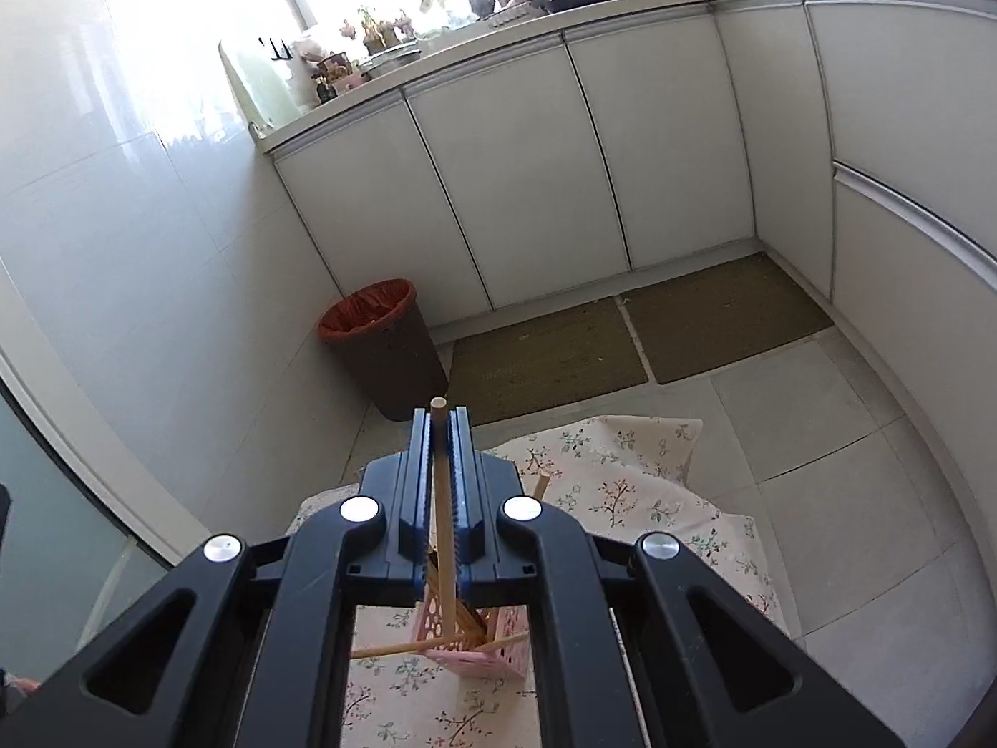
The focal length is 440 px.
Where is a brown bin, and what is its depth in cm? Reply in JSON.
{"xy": [378, 334], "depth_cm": 97.9}
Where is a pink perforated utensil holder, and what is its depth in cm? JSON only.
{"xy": [510, 661], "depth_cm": 27.9}
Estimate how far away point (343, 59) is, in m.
1.41
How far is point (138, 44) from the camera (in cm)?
64.6
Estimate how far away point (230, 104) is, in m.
0.94
